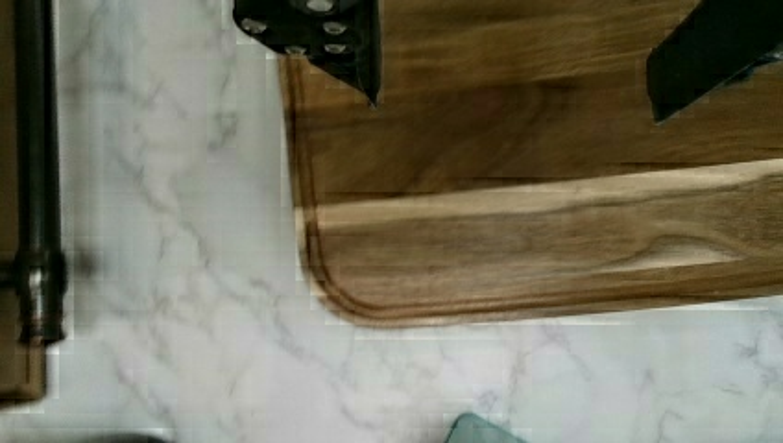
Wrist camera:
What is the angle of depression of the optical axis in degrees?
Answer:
84°.
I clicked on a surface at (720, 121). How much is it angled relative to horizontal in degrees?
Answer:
2°.
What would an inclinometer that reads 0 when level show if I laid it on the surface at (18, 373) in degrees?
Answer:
87°.
